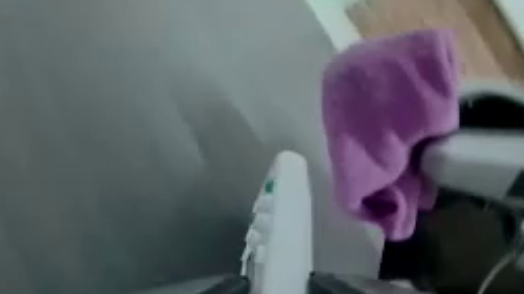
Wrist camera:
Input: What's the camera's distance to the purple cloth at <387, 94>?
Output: 13.4 centimetres.
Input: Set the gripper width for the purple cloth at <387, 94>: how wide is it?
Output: 5.8 centimetres.
